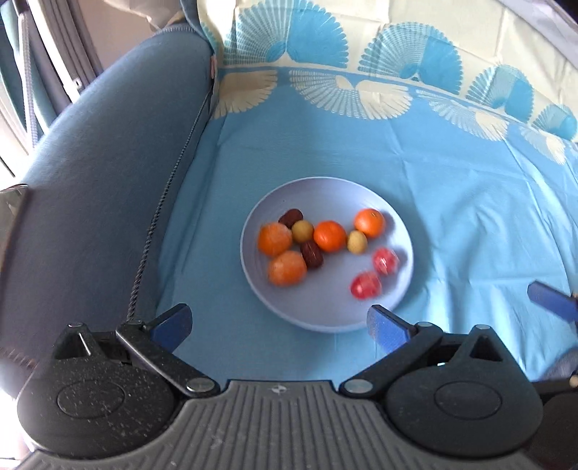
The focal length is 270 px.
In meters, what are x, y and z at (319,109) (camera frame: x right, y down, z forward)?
(0.073, -0.252, 0.464)

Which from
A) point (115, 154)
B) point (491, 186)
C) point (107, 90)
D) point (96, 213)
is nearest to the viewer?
point (96, 213)

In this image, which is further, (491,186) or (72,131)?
(491,186)

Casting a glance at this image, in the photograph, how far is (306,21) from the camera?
1.334ft

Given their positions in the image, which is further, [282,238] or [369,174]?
[369,174]

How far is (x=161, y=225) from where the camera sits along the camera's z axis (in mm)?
311

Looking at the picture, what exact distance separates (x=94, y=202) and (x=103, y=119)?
0.113 metres

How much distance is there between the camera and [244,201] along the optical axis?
1.134 ft

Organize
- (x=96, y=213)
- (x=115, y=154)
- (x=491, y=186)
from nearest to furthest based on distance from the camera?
(x=96, y=213), (x=115, y=154), (x=491, y=186)

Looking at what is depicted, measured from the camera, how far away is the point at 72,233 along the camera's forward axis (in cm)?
18.2

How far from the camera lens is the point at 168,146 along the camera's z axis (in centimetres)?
32.5

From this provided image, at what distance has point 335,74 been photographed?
0.497m

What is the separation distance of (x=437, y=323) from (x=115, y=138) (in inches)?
16.46

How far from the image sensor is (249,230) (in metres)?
0.304

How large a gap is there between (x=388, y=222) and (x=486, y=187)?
0.244 m

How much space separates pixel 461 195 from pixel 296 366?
0.354 metres

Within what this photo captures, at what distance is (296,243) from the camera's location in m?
0.310

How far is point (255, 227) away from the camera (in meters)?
0.309

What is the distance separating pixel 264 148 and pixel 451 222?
0.306 m

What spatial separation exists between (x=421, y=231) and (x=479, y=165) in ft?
0.776

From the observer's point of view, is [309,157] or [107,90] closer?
[107,90]

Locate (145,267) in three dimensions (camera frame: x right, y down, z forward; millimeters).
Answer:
(-149, 28, 268)

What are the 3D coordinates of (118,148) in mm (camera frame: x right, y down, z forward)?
(-179, -103, 244)
